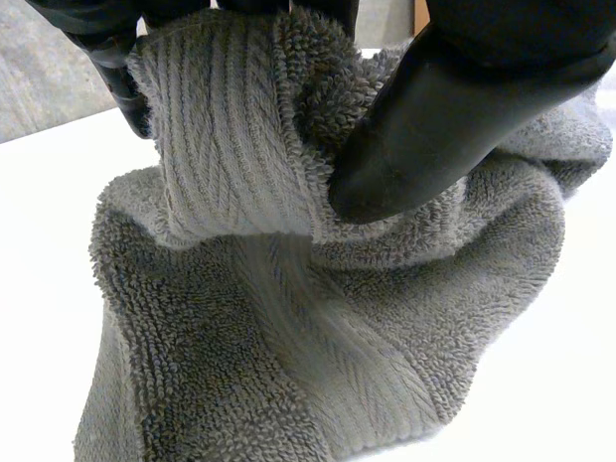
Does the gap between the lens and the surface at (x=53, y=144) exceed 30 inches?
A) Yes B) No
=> B
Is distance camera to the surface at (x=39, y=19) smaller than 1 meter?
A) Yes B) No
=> A
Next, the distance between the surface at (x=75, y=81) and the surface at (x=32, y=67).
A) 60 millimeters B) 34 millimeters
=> A
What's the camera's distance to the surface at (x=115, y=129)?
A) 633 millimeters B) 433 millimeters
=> A
